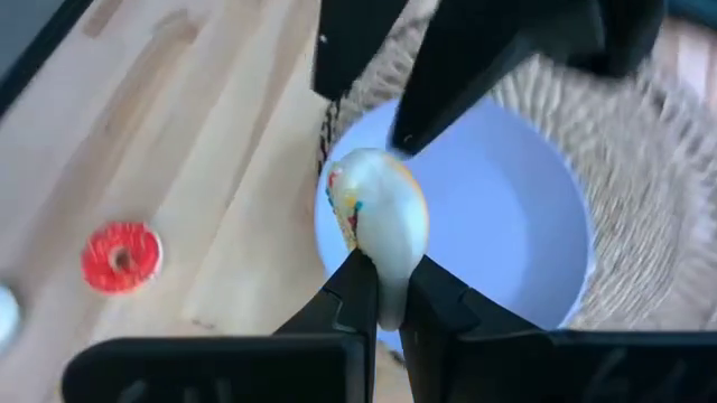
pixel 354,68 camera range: 9.5 cm
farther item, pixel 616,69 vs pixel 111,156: pixel 111,156
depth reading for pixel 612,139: 32.0 cm
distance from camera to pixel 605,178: 30.6 cm
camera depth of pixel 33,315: 23.4 cm
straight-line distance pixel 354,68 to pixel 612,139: 32.0 cm
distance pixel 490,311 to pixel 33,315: 29.5 cm
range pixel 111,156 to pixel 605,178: 39.9 cm
